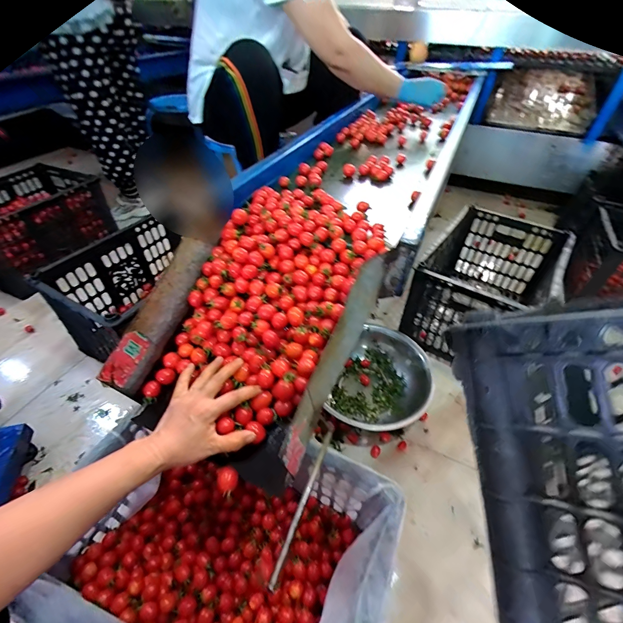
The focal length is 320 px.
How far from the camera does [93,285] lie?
93.9cm

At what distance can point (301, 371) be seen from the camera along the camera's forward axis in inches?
17.36

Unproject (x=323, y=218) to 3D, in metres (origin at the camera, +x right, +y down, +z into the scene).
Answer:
(0.022, -0.168, 0.582)

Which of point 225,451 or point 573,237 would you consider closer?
point 225,451

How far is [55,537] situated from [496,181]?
6.337ft

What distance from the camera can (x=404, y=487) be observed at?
29.33 inches

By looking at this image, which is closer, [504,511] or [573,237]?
[504,511]

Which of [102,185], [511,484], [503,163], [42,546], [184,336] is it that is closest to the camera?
[511,484]

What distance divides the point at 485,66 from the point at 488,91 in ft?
0.30

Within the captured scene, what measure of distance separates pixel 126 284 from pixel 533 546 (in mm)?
1098

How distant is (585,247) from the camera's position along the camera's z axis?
3.802ft

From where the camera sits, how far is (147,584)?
0.52 metres

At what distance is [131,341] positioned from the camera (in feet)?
1.49

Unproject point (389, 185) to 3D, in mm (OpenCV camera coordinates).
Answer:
(180, -292, 747)

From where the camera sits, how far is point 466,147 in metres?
1.53

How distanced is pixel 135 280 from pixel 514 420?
3.511 feet

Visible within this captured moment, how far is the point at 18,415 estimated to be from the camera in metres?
0.80

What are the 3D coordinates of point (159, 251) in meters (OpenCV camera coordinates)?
(-0.509, -0.202, 1.081)

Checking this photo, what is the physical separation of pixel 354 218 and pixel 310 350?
0.842 ft

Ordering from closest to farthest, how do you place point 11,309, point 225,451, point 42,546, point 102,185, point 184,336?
point 42,546 → point 225,451 → point 184,336 → point 11,309 → point 102,185

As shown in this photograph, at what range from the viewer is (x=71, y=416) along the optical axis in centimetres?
82.2

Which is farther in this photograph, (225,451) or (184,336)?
(184,336)

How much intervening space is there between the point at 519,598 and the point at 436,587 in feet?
1.45
